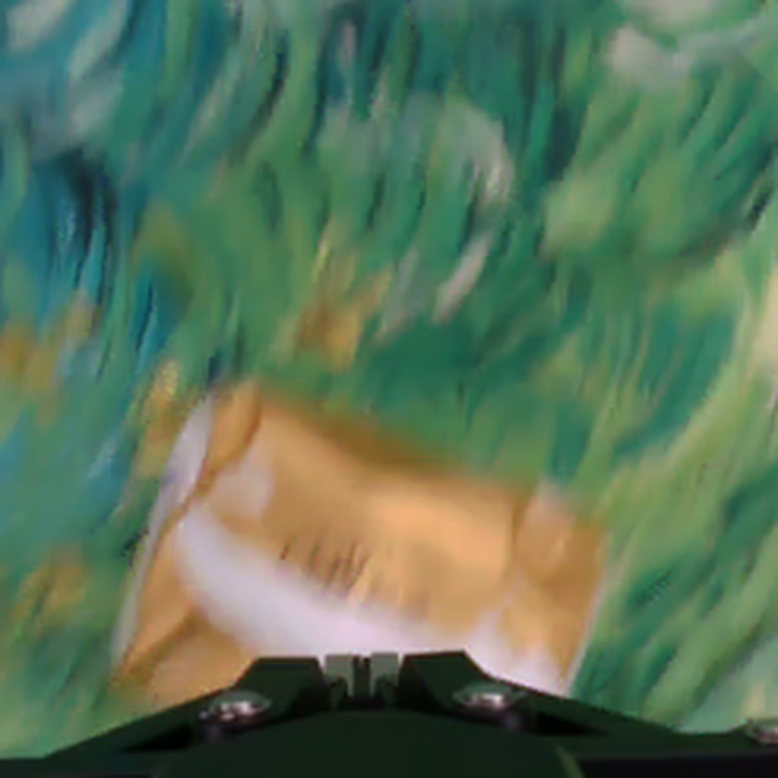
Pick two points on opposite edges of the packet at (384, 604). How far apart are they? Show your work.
Physical span ≈ 13.2 cm
Opposite edges: (149, 526), (575, 668)
Span in pixels = √((575 - 149)² + (668 - 526)²) = 449 px
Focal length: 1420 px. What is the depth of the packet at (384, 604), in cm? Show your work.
Depth = focal length · physical span / span in pixels = 1420 · 13.2 / 449 = 41.7 cm
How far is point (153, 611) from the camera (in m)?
0.419
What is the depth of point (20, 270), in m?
0.465
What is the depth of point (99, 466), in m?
0.467
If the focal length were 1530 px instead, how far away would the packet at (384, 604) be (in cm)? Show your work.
Depth = focal length · physical span / span in pixels = 1530 · 13.2 / 449 = 45.0 cm
